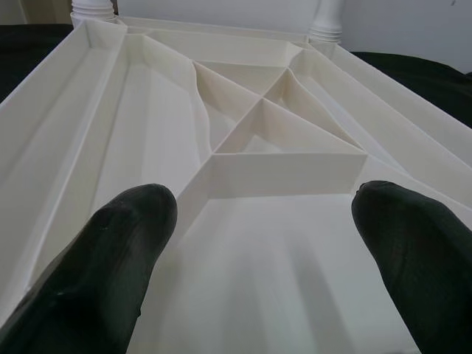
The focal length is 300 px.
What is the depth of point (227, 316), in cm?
12.3
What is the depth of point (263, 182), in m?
0.18
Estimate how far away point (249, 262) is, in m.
0.15
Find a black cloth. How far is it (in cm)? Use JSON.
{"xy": [97, 262], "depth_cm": 6.0}
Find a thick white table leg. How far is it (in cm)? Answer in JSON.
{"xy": [327, 29], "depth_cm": 43.1}
